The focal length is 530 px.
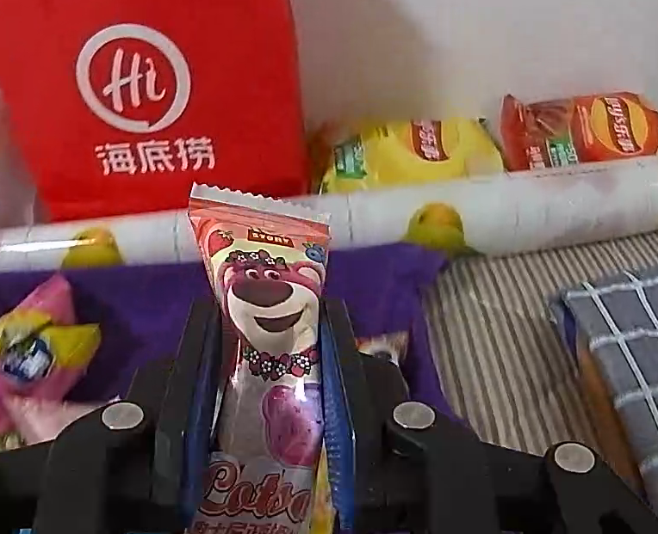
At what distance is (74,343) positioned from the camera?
0.306 m

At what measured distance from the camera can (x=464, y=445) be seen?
0.246 ft

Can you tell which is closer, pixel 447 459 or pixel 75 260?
pixel 447 459

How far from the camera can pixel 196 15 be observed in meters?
0.304

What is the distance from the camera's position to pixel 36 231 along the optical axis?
1.189 ft

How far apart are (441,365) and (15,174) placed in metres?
0.380

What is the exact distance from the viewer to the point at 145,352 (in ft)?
1.143

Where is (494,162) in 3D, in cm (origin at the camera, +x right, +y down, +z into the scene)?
(14.5, -8.6, 43.9)

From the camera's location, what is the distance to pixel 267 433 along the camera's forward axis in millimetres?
97

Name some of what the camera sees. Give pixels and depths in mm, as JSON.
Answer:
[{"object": "tall pink bear-print snack packet", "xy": [263, 317], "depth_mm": 111}, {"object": "red bag", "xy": [137, 59], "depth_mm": 320}, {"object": "purple tray", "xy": [378, 273], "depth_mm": 354}]

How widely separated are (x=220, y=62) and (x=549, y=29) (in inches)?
12.75

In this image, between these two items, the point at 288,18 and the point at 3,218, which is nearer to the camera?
the point at 288,18

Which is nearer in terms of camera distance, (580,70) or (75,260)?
(75,260)

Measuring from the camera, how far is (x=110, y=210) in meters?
0.409

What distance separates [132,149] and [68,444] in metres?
0.342

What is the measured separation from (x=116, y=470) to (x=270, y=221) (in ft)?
0.252

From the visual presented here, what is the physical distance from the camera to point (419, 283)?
341 millimetres

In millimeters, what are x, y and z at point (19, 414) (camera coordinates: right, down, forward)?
(-173, 93, 261)
